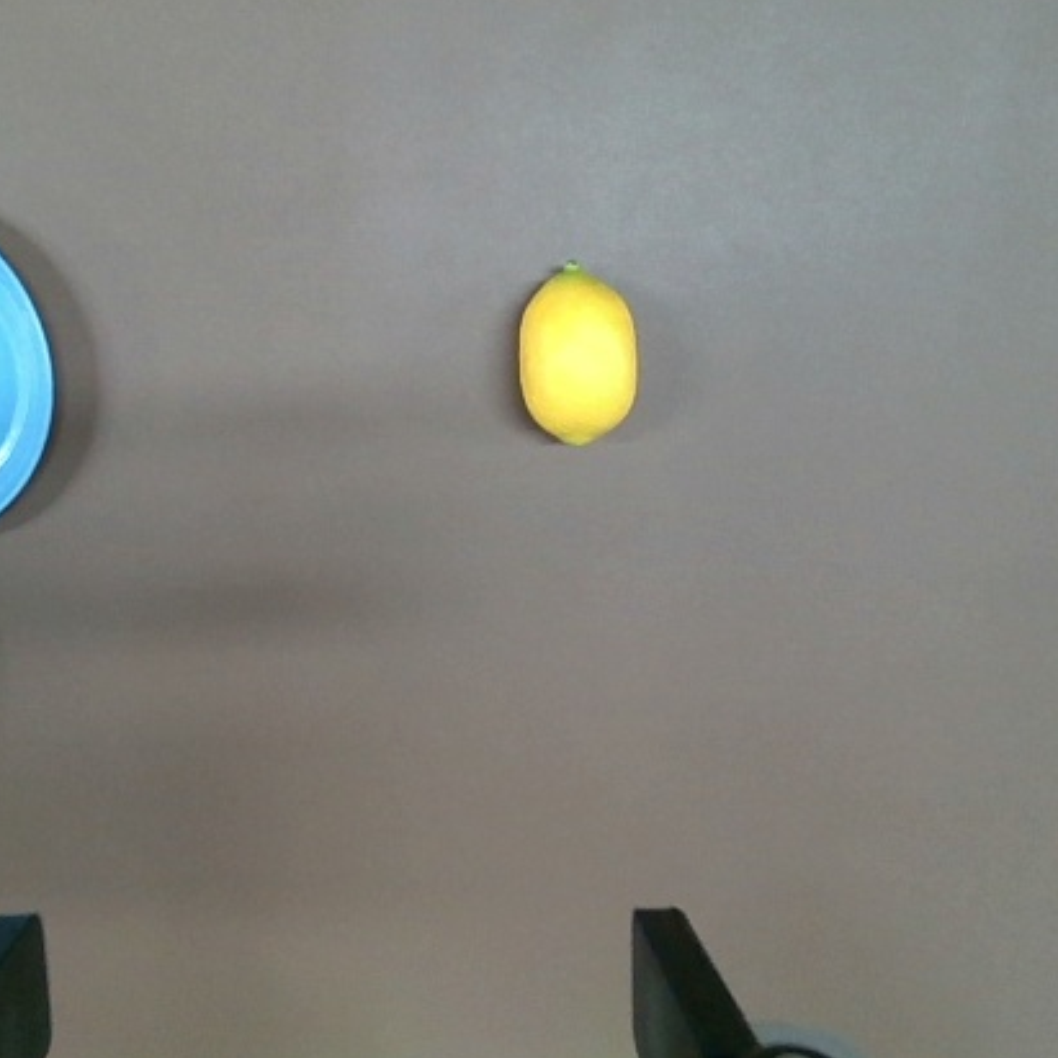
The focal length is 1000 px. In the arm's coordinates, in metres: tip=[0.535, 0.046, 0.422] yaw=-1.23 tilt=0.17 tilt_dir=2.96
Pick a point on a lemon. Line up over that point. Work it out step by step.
Lemon: pixel (575, 341)
Where the gripper would land: (443, 475)
Gap right in the picture ≈ 0.067 m
Gap up in the picture ≈ 0.076 m
Picture right, in the arm's axes = (cos(yaw), sin(yaw)) = (cos(-1.23), sin(-1.23)) = (0.334, -0.942)
Picture up, in the arm's axes = (-sin(yaw), cos(yaw)) = (0.942, 0.334)
Move = gap right × picture right + gap up × picture up = 0.067 × (0.334, -0.942) + 0.076 × (0.942, 0.334) = (0.094, -0.038) m
Goal = tip + move = (0.535, 0.046) + (0.094, -0.038) = (0.629, 0.008) m
Length of the move = √(0.094² + (-0.038)²) = 0.101 m
Lined up already (within 0.02 m)? 0.101 ≥ 0.02, so no
